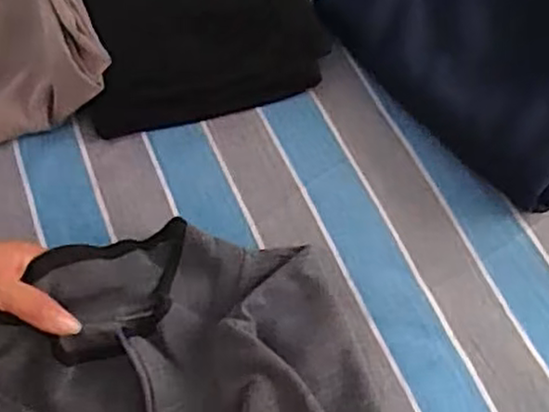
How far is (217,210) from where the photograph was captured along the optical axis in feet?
1.931

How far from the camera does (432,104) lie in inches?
25.14

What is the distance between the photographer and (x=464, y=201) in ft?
1.982

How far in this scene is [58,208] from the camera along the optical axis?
2.004 ft

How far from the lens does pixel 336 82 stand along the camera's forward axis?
0.665m

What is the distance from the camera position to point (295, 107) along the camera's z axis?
25.91 inches

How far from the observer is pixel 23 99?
2.119ft

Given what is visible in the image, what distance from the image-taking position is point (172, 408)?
50.9 cm

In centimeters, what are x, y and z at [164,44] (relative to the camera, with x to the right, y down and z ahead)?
(-10.2, -15.1, 67.2)

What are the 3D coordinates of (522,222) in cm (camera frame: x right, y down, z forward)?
(21.0, 1.4, 58.9)

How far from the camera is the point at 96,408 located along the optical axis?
503 mm

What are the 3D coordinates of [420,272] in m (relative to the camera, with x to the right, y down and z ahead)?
(0.122, 0.055, 0.582)

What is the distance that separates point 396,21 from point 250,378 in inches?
14.43

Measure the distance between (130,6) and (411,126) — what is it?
0.298 metres
